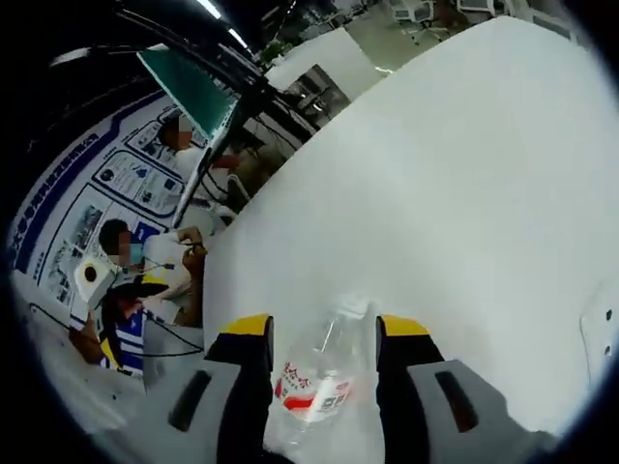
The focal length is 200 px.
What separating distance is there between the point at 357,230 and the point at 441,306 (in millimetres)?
118

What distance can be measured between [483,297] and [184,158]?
1.610m

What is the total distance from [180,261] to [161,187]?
5.080 feet

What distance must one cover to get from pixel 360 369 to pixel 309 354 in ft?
0.185

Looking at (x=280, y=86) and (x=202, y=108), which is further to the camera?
(x=280, y=86)

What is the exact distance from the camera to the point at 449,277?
0.133 metres

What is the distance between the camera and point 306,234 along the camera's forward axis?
0.269 meters

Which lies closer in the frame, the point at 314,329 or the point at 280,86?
the point at 314,329

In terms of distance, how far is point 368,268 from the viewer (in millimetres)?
189

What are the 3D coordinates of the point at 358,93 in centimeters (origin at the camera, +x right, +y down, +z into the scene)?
(34.1, -118.5, 153.1)

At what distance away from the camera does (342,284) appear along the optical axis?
0.200 m

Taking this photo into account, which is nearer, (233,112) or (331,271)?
(331,271)

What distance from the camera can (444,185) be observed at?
16.6 centimetres

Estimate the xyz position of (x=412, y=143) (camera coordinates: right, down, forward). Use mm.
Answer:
(109, -97, 211)

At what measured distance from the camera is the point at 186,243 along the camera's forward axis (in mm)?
900

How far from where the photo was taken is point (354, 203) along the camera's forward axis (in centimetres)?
23.5

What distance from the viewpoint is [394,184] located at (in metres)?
0.207

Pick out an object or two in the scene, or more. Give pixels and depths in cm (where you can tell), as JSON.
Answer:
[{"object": "white bench", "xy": [464, 193], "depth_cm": 14.8}, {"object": "clear plastic bottle", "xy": [323, 383]}, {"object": "white strip", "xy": [601, 329]}]
